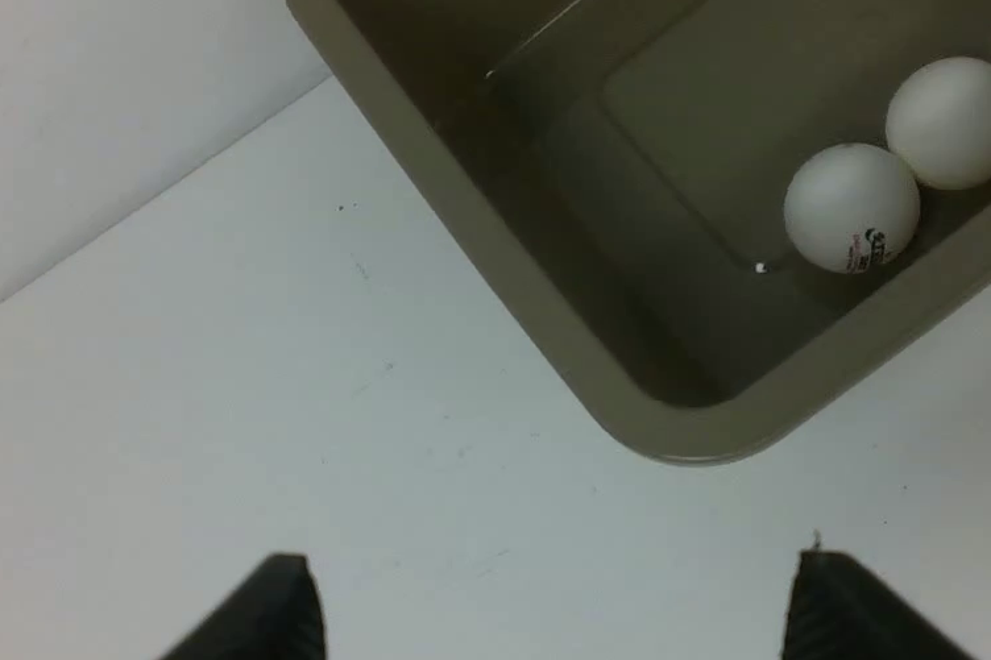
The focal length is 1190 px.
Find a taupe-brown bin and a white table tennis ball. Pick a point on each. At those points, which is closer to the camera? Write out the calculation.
Taupe-brown bin: at (609, 25), depth ≈ 42.9 cm
White table tennis ball: at (850, 203), depth ≈ 35.5 cm
Depths: 35.5 < 42.9
Answer: white table tennis ball
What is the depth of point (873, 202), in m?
0.354
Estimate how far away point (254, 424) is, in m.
0.425
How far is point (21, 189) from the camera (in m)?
0.426
